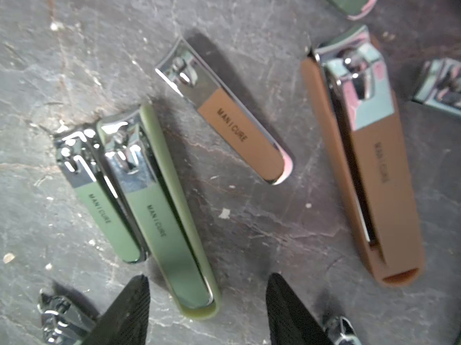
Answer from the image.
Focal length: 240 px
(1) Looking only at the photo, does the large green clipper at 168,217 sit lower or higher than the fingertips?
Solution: Higher
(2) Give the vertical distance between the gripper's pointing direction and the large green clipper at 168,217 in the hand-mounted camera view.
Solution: Up 2.9 centimeters
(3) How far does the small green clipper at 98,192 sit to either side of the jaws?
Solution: Left 4.3 centimeters
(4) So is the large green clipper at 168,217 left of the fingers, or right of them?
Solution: Left
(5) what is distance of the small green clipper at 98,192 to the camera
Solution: 9.1 centimeters
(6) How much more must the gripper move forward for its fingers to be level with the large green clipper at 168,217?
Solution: 1.0 centimeters
